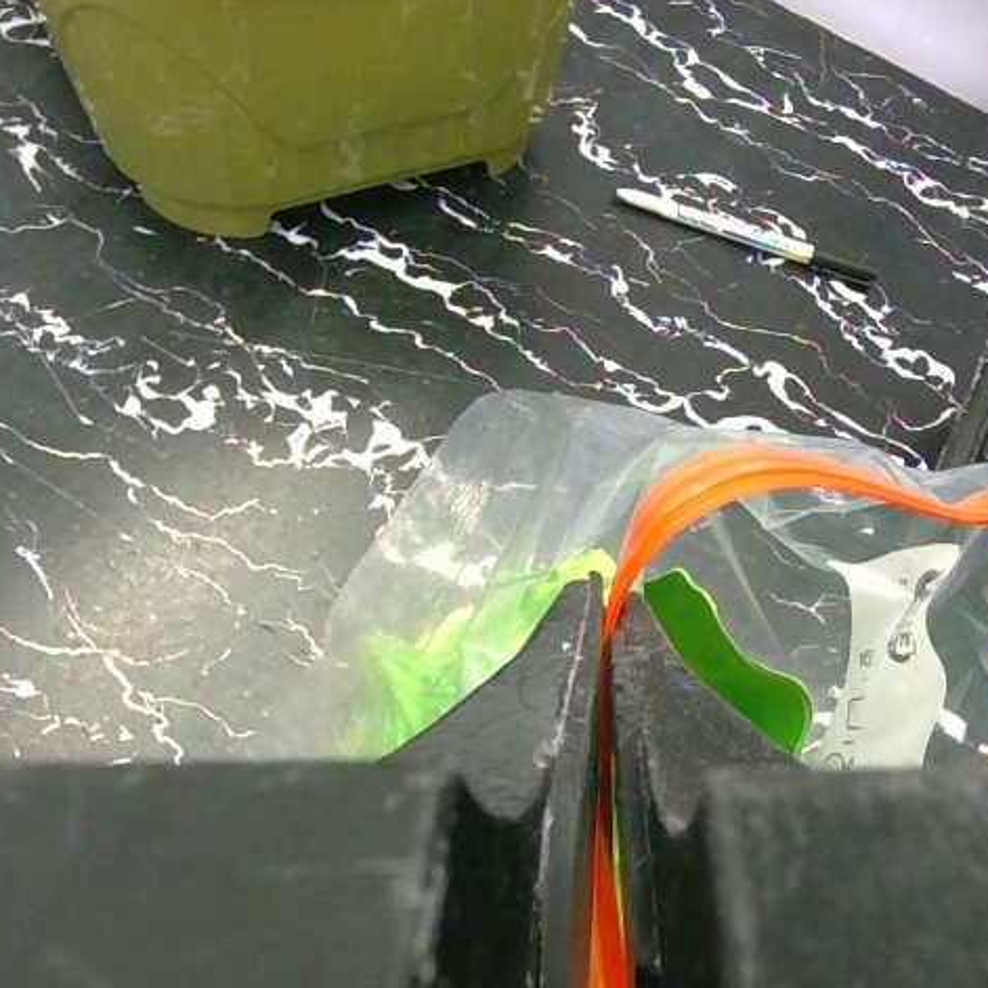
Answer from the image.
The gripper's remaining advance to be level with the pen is 39cm.
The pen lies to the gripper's right.
